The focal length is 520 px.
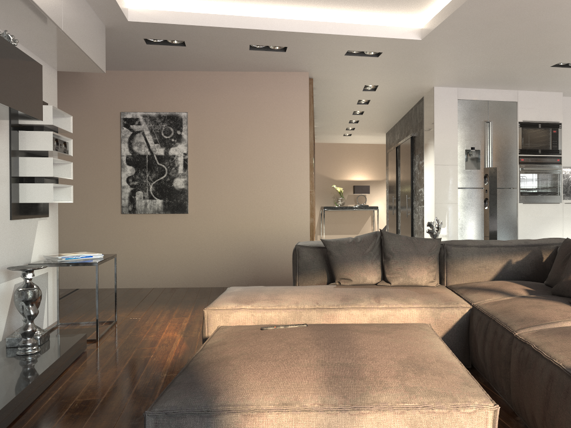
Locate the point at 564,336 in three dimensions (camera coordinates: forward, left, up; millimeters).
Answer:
(2056, -1161, -513)

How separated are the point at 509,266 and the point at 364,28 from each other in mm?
2505

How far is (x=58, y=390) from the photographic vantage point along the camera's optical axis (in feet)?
9.44

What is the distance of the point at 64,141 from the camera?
422cm

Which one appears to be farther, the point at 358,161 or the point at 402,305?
the point at 358,161

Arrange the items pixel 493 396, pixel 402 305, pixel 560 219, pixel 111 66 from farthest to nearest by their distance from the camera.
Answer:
pixel 560 219 → pixel 111 66 → pixel 402 305 → pixel 493 396

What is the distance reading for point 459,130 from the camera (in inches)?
262

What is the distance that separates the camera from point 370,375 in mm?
1684

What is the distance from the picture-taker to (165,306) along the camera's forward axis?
16.6ft

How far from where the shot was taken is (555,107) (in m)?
6.78

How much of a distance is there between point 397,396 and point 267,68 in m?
4.91

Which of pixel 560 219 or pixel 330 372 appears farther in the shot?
pixel 560 219

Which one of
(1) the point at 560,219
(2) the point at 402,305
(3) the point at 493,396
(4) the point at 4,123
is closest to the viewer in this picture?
(3) the point at 493,396

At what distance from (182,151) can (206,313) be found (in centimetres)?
340

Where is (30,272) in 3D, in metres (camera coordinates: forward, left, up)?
(3.41, 1.57, -0.36)

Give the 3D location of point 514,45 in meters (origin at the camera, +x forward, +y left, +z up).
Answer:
(4.78, -2.21, 1.64)

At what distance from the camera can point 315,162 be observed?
1321 cm

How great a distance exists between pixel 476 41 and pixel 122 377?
408 cm

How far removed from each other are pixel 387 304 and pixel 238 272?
11.0 ft

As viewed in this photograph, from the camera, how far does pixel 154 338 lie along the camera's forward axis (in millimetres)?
3890

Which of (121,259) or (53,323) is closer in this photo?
(53,323)

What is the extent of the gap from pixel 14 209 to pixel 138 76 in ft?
9.47

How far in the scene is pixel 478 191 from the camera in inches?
263
